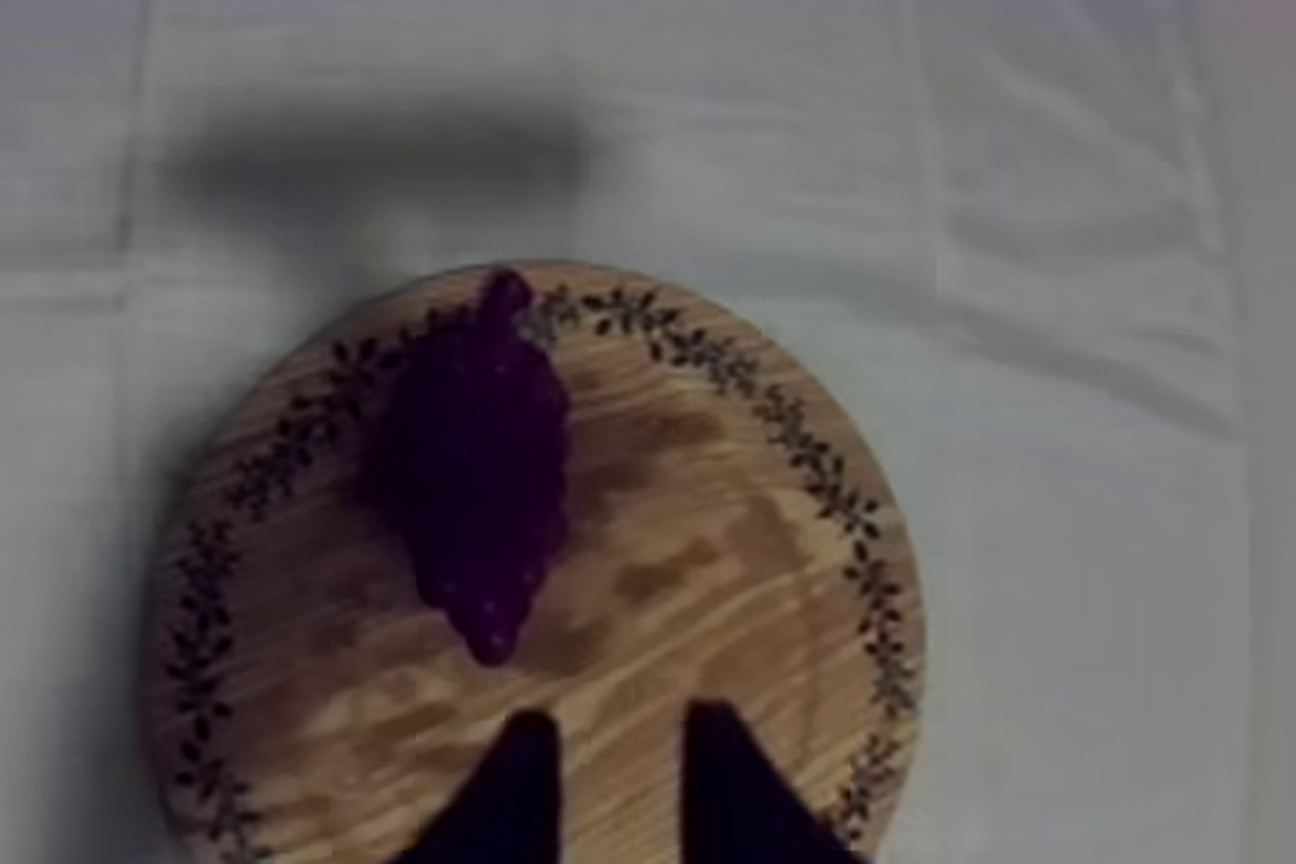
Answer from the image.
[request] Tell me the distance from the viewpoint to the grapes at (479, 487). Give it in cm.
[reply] 32.8 cm.
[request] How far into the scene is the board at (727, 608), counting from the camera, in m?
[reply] 0.407 m.
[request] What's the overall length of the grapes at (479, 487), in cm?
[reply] 11.3 cm.
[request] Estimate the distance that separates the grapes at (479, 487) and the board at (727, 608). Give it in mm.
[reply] 124 mm.
